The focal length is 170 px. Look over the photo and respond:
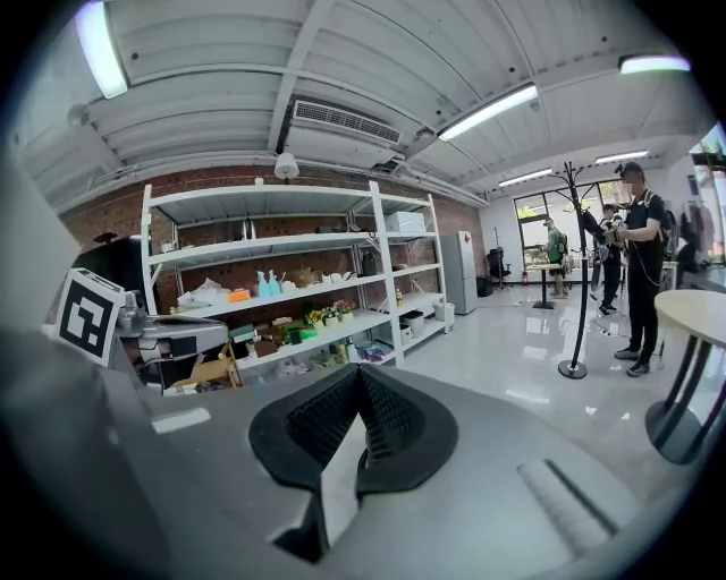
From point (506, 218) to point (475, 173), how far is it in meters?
2.081

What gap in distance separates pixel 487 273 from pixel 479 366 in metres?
4.545

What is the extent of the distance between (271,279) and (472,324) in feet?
8.941

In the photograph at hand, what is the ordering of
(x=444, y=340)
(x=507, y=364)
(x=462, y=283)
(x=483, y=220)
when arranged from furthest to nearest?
1. (x=483, y=220)
2. (x=462, y=283)
3. (x=444, y=340)
4. (x=507, y=364)

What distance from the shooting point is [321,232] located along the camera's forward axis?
1.320m

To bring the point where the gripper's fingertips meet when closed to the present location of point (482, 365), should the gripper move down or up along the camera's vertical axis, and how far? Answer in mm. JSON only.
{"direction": "down", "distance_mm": 706}

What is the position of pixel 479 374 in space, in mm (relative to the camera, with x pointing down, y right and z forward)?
(788, 1057, 1271)

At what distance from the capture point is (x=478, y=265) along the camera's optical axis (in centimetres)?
432.4

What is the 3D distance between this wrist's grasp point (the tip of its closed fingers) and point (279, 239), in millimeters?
1233

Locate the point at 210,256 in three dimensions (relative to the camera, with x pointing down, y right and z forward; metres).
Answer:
(-0.241, -1.174, 1.050)

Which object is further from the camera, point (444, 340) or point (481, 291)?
point (481, 291)

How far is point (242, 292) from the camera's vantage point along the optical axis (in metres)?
1.133

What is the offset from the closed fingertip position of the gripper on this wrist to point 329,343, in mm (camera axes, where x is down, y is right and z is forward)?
(583, -366, 1748)

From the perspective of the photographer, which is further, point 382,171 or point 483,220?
point 483,220

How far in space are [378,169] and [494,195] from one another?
164.52 inches

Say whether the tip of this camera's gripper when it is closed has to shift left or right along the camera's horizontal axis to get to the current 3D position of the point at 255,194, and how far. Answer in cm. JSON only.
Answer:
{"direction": "left", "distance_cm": 82.6}

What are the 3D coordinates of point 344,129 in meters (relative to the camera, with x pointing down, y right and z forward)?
(-1.673, -0.193, 1.415)

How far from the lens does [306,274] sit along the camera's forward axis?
1.521 metres

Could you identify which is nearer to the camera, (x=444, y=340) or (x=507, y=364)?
(x=507, y=364)

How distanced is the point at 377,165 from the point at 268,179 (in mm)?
1531

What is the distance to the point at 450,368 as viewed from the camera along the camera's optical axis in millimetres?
1469

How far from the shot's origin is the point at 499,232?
4.157 meters

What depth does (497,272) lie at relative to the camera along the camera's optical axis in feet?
13.641

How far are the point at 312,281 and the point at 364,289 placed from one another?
32.04 inches

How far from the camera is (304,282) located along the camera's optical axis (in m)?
1.556

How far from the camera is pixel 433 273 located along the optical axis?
10.215ft

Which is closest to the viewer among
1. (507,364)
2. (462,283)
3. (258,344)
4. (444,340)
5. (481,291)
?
(258,344)
